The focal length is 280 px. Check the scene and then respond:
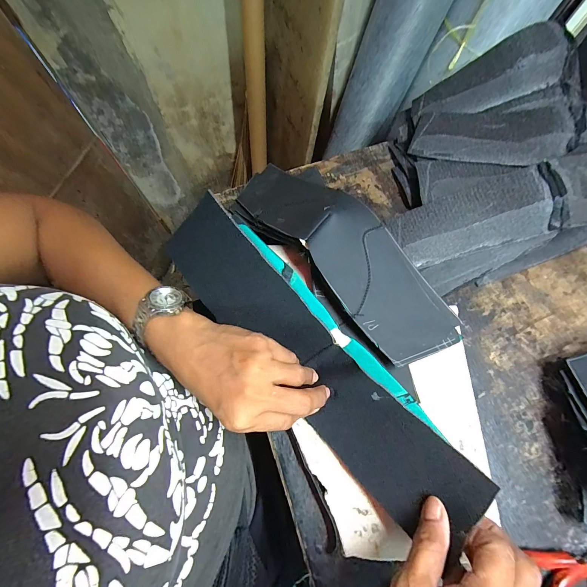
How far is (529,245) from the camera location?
13.00 inches

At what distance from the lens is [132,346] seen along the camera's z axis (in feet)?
0.744

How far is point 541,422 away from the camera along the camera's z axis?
0.938ft

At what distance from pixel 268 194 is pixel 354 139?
275mm

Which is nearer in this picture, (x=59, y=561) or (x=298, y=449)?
(x=59, y=561)

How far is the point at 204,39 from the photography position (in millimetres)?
652

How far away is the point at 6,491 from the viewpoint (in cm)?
12.8

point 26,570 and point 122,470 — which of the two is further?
point 122,470

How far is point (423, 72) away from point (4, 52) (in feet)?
2.427

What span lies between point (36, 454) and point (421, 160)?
0.467m

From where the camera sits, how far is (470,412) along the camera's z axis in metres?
0.271

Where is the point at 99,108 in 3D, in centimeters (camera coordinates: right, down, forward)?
(-47.9, -45.7, 70.1)

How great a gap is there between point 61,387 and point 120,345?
4.9 centimetres

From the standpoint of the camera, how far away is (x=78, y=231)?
10.62 inches

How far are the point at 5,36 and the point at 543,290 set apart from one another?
94.6 centimetres

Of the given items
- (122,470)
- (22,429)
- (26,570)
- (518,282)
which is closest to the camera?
(26,570)

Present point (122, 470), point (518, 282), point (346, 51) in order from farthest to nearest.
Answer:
point (346, 51), point (518, 282), point (122, 470)

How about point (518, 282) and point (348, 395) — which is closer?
point (348, 395)

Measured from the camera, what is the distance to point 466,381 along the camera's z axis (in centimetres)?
27.8

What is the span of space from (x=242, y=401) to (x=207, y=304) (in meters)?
0.095

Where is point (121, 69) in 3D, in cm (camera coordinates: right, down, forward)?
(-38.3, -49.8, 63.3)

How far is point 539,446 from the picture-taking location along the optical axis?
0.912 feet

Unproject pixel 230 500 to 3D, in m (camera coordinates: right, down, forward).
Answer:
(-0.059, 0.192, 0.264)
